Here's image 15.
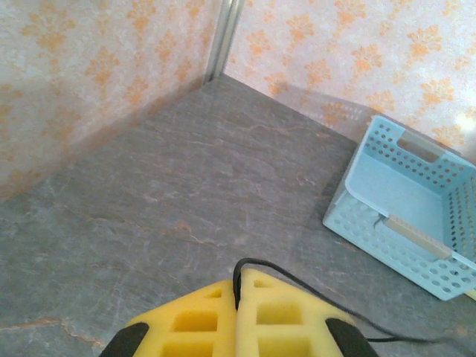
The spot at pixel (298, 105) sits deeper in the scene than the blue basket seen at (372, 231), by 0.280 meters.
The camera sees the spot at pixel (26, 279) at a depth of 0.273 meters.
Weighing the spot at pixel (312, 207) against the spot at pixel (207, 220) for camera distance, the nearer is the spot at pixel (207, 220).
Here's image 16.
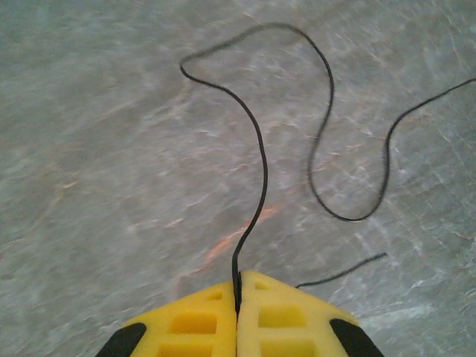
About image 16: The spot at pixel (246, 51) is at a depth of 0.188 meters.
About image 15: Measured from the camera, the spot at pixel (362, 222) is 0.389 meters away.
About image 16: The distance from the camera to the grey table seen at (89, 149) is 0.185 meters.
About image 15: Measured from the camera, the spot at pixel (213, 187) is 0.428 meters away.
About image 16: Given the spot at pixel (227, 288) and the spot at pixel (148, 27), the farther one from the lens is the spot at pixel (148, 27).
